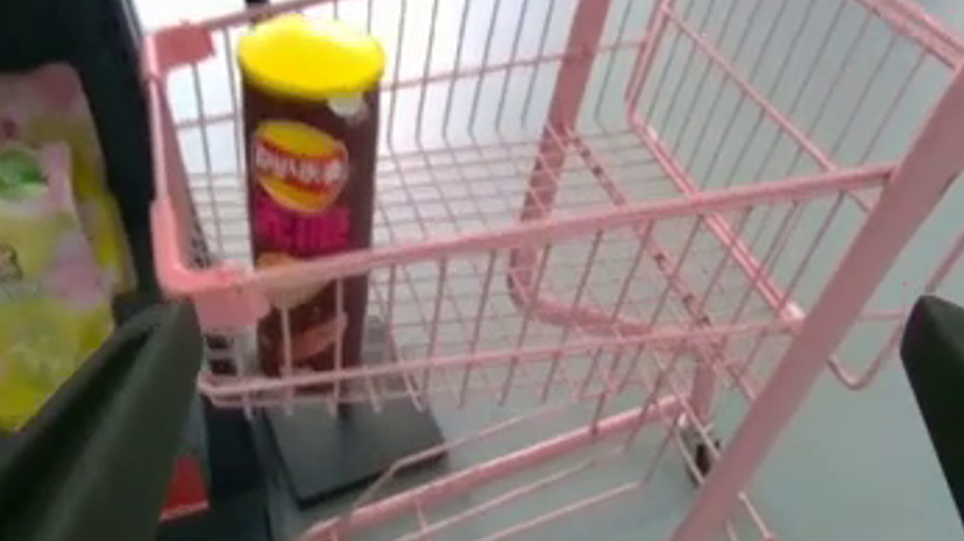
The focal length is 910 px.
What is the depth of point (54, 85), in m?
0.639
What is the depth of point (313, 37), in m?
0.436
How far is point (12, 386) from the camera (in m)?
0.634
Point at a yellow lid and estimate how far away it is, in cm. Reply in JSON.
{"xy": [307, 57], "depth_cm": 42.3}
